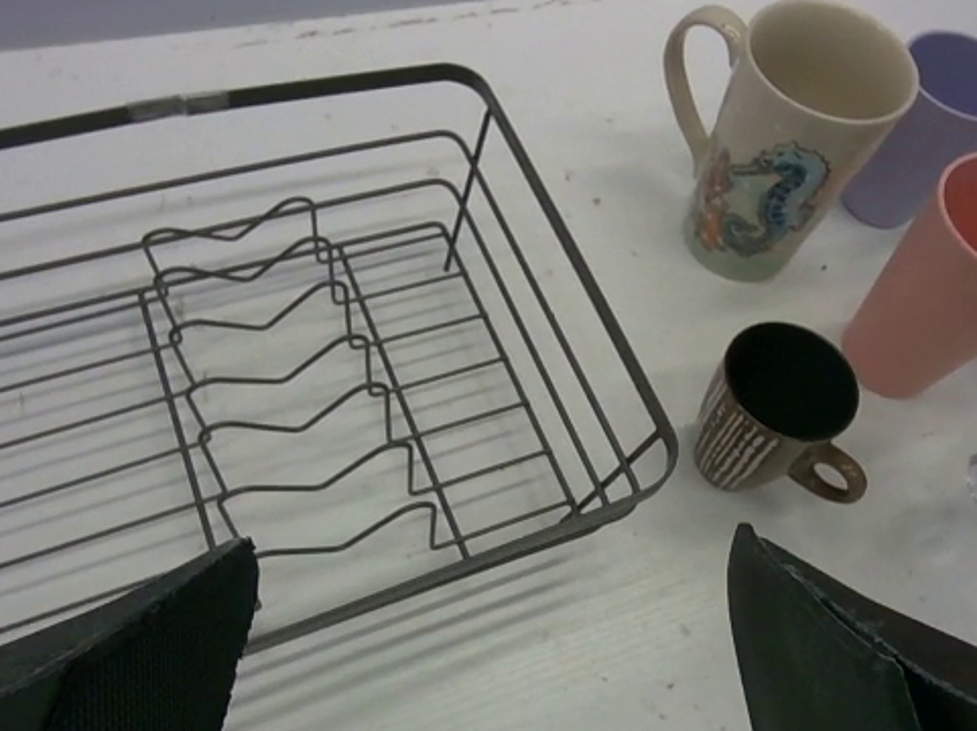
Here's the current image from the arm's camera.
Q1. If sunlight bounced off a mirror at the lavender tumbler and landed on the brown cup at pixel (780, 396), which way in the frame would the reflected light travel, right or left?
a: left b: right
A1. a: left

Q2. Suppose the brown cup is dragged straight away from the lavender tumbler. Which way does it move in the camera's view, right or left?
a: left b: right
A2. a: left

